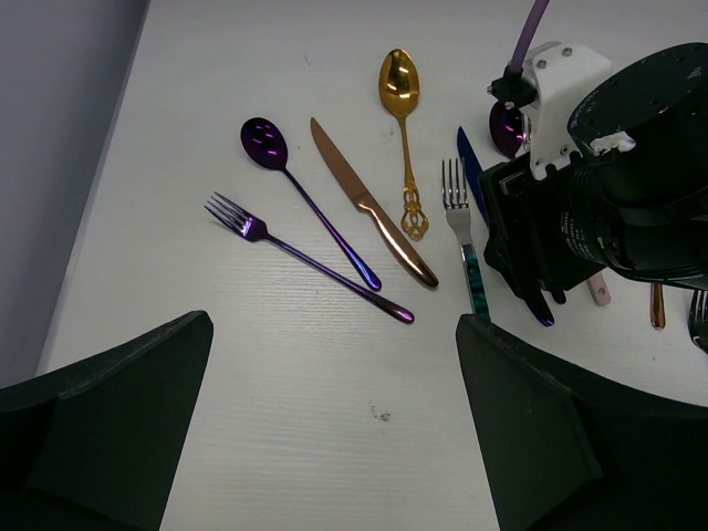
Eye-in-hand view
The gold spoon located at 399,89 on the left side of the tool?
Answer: No.
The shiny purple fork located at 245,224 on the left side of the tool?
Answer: Yes.
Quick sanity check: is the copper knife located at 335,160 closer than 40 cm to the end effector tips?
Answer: Yes.
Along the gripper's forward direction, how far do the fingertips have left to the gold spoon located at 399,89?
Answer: About 34 cm.
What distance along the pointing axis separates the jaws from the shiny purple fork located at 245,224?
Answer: The shiny purple fork located at 245,224: 21 cm.
